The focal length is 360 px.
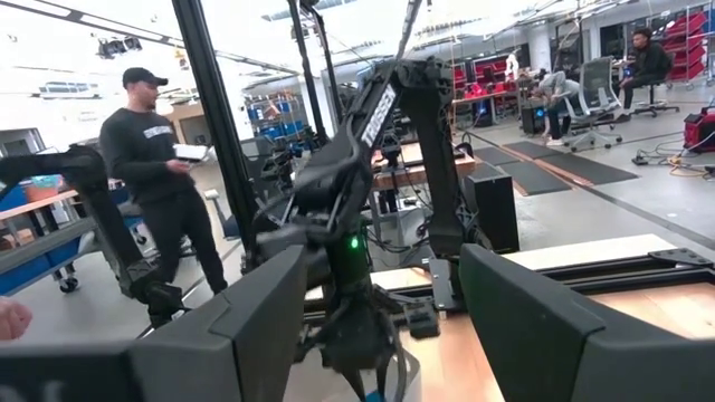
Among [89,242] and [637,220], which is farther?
[89,242]

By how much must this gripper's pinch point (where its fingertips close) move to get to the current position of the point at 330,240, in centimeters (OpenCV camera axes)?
(-3.5, 2.1, 22.8)

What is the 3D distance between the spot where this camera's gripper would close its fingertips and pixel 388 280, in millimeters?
679

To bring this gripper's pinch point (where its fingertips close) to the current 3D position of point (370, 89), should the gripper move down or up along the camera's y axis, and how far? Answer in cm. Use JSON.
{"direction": "up", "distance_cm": 15.3}

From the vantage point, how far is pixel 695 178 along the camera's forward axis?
3.064 meters

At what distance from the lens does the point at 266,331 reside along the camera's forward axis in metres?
0.065

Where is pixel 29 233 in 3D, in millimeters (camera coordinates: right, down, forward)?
(-2709, 298, 2930)

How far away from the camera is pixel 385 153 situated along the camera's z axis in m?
1.890

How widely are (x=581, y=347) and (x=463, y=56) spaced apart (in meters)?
5.693

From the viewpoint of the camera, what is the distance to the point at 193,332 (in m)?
0.056

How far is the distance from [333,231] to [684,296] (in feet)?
1.874

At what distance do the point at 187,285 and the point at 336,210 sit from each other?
311.7 centimetres

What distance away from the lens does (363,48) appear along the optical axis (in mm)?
4933

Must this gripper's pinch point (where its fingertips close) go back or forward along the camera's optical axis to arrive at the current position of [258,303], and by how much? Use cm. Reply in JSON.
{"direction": "back", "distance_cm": 4.3}

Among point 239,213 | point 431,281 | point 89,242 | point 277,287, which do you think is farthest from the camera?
point 89,242

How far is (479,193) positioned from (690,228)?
139.1cm

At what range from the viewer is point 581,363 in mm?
58

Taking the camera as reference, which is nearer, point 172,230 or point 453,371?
point 453,371

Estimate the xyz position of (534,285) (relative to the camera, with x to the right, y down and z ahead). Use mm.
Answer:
(37, 18, 74)

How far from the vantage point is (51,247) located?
2.743 metres

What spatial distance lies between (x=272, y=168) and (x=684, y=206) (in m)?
2.979

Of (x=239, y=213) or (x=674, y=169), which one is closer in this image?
(x=239, y=213)

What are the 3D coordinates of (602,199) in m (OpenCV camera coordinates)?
(2.124, 0.010, 3.046)

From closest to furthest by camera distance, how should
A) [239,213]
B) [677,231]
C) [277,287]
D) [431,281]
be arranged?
[277,287]
[239,213]
[431,281]
[677,231]

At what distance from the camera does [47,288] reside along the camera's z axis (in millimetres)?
3542

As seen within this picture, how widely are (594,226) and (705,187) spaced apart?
114.6cm

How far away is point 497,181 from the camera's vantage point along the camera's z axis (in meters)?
2.322
